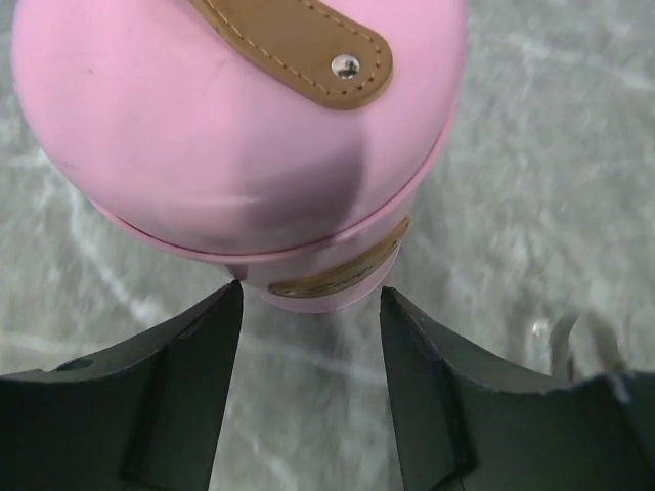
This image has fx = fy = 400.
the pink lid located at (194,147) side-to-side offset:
0.02 m to the left
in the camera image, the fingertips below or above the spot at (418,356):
above
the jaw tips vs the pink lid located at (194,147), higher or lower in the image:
lower
